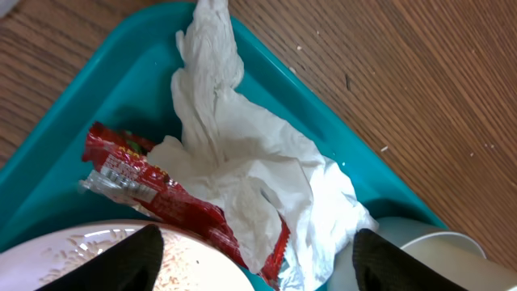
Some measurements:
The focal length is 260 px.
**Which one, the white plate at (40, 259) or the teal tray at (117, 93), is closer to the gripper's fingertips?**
teal tray

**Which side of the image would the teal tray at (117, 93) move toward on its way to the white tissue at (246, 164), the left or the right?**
right

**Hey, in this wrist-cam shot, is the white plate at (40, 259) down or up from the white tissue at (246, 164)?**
down

